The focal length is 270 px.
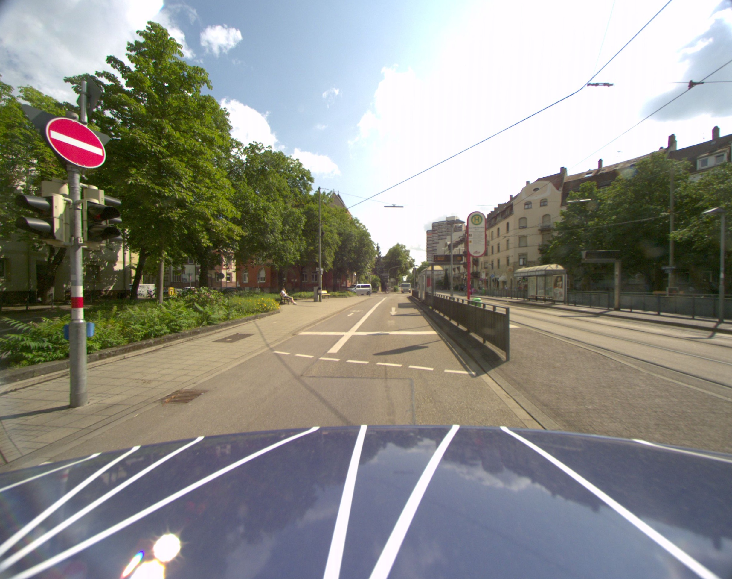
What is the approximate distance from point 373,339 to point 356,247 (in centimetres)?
3148

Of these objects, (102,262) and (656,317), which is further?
(102,262)

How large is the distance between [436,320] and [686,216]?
29.2 meters

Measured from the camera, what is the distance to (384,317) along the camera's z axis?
14.0 meters

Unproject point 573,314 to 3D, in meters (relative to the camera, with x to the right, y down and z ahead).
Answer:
(11.21, 1.38, 14.81)

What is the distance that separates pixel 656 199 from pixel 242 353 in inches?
1495

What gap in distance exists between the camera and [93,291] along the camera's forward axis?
1022 inches

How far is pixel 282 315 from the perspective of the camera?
46.3 ft

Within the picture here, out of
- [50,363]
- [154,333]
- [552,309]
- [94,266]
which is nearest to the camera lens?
[50,363]

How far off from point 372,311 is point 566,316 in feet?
34.2

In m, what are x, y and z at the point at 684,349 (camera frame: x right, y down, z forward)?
(7.97, 1.50, 6.88)

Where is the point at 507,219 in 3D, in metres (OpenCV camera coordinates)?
(28.52, -14.04, 55.35)

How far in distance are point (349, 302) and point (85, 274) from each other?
81.8 ft

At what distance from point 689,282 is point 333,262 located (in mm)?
45605

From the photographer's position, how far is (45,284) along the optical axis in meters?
22.8

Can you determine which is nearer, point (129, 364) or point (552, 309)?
point (129, 364)

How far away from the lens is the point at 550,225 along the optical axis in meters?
48.0

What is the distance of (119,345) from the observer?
629 cm

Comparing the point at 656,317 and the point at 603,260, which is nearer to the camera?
the point at 656,317

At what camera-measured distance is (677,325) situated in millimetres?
10016

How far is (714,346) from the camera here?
285 inches

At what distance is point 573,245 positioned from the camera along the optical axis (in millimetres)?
32145

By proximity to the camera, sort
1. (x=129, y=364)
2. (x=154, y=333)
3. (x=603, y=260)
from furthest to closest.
(x=603, y=260) > (x=154, y=333) > (x=129, y=364)
